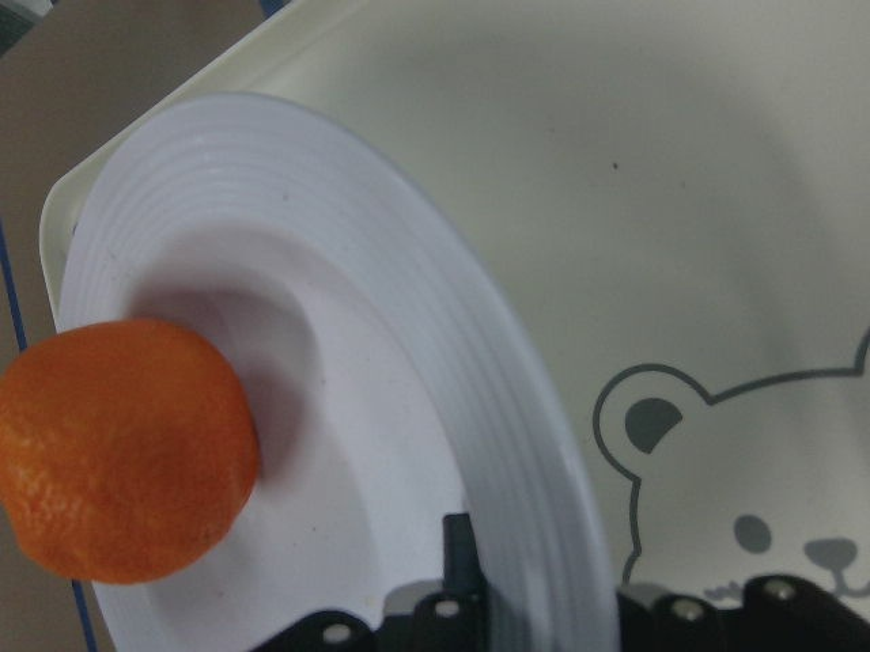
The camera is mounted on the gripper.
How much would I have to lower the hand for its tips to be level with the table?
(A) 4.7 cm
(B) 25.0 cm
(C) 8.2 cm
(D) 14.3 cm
(A) 4.7 cm
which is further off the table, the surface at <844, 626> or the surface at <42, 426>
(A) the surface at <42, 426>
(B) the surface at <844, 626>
(A) the surface at <42, 426>
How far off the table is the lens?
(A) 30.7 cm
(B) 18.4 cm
(B) 18.4 cm
